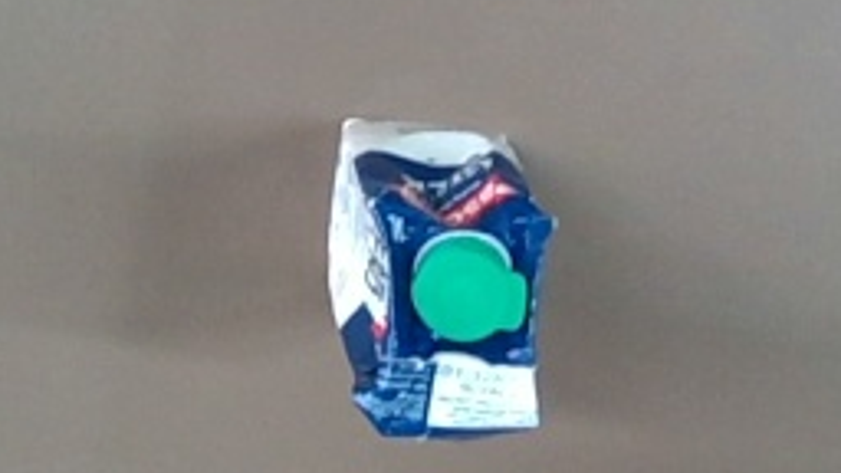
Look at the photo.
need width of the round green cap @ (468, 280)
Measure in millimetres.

Approximately 36 millimetres.

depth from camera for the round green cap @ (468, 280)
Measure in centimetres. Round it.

Its depth is about 39 centimetres.

